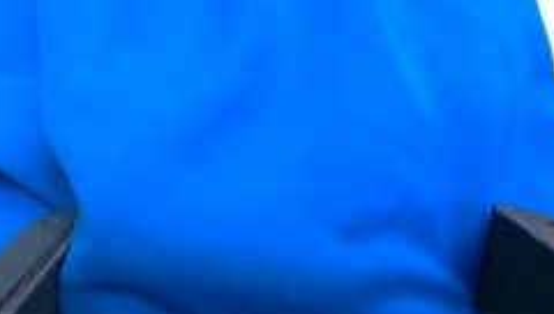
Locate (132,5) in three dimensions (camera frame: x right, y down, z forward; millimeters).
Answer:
(-24, -25, 84)

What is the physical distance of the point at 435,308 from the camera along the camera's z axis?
79 millimetres

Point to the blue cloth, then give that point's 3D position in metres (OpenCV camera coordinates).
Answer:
(268, 202), at (-0.001, 0.007, 0.075)

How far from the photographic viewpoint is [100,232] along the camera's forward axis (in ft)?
0.234

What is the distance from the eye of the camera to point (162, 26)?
0.273ft

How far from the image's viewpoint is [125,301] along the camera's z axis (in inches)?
2.88

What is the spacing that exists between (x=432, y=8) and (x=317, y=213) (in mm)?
40

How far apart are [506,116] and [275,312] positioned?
0.163 feet

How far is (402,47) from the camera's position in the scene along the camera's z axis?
3.29 inches

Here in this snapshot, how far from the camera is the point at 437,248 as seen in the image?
8.1 centimetres

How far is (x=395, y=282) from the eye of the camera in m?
0.077

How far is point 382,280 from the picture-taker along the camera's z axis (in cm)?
7.7

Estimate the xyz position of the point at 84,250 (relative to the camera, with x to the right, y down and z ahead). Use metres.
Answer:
(-0.029, 0.014, 0.072)

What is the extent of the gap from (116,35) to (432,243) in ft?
0.201

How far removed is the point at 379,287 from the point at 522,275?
0.070 feet
